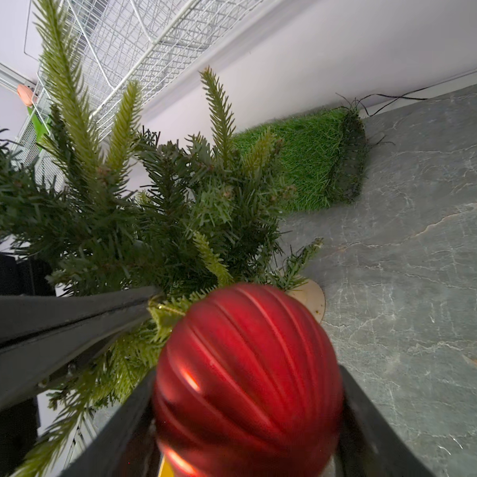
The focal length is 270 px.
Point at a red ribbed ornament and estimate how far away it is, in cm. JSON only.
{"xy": [247, 398], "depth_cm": 6.7}
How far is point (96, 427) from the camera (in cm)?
7.0
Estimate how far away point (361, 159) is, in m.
0.40
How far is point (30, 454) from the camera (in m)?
0.12
